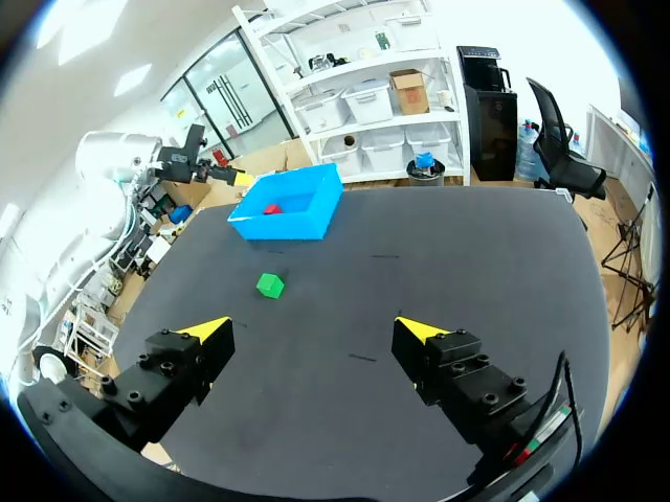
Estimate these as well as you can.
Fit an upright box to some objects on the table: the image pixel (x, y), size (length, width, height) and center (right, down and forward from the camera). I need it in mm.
green cube: [271, 286]; [36, 34, 26]; [-106, 63, 361] mm

